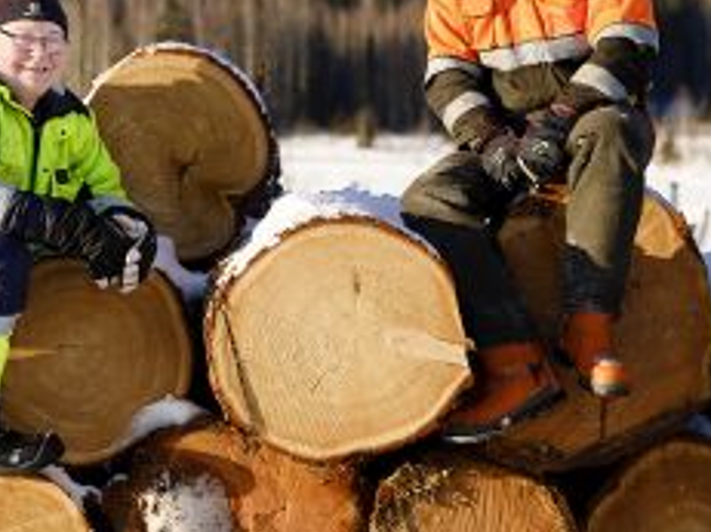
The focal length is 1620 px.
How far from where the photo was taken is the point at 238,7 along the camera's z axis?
78843 millimetres

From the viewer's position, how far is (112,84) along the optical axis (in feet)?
20.1

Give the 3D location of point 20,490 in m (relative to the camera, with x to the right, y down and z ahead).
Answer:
(-1.07, 0.72, 5.28)

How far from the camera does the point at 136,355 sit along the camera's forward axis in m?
5.50

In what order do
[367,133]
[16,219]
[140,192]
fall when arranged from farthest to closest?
[367,133] → [140,192] → [16,219]

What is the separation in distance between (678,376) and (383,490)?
1.08m

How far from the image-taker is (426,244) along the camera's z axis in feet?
16.9

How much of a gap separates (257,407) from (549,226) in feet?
3.94

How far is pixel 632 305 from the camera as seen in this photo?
18.0 ft

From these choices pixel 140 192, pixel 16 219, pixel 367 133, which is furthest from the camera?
pixel 367 133

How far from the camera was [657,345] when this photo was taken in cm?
546

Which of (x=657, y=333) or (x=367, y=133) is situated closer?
(x=657, y=333)

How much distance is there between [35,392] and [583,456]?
185 cm

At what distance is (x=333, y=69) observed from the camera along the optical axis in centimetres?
7563

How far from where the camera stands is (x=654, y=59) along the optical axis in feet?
18.2

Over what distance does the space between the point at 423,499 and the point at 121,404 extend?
42.0 inches

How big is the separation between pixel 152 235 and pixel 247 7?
7063cm

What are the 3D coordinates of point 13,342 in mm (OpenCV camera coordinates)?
(-1130, 253, 5426)

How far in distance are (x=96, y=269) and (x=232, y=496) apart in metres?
0.88

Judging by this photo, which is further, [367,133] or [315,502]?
[367,133]

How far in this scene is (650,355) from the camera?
5.45 metres

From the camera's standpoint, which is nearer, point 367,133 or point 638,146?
point 638,146

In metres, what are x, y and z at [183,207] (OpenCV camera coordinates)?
(-0.64, -0.22, 6.08)
